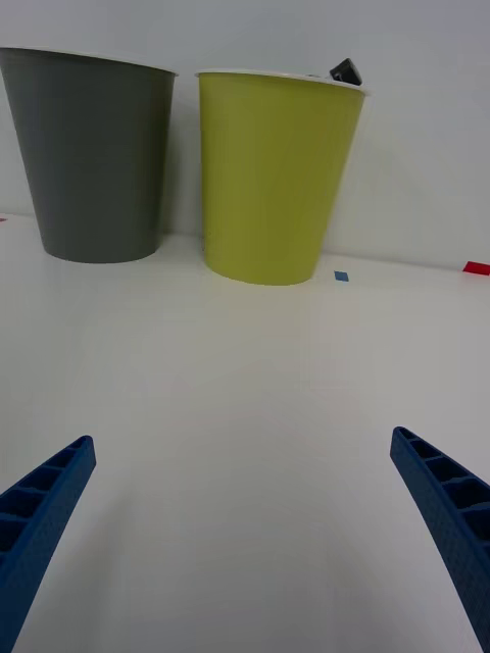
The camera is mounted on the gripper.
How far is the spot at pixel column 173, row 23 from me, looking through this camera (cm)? 52.8cm
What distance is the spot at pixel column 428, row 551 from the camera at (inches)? 8.1in
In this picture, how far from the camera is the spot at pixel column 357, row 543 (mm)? 206mm
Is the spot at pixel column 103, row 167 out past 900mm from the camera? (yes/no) no
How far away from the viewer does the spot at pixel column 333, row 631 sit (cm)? 16.9cm
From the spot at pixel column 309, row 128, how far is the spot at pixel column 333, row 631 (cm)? 42.0cm
